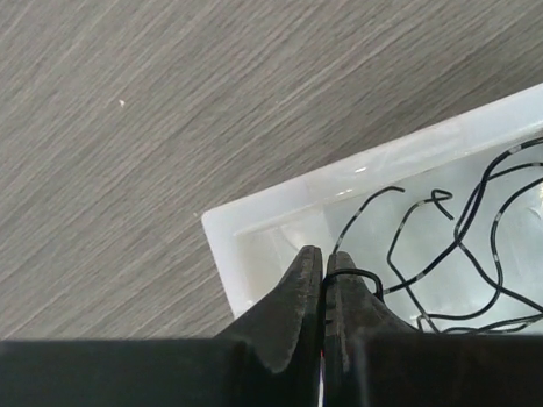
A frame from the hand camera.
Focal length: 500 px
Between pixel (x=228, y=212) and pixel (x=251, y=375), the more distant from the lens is pixel (x=228, y=212).
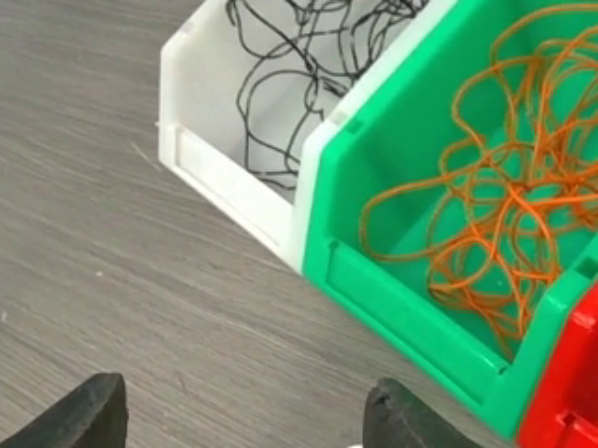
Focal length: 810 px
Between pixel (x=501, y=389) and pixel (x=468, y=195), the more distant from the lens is pixel (x=468, y=195).
